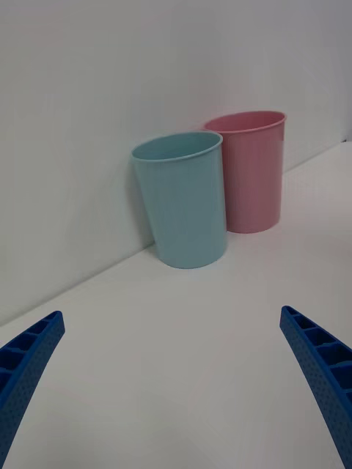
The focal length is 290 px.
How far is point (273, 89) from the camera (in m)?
0.702
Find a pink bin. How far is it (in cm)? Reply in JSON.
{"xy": [252, 152], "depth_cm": 52.8}
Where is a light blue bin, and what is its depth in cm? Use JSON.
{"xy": [182, 187], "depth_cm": 46.9}
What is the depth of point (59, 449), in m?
0.327
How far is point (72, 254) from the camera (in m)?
0.551
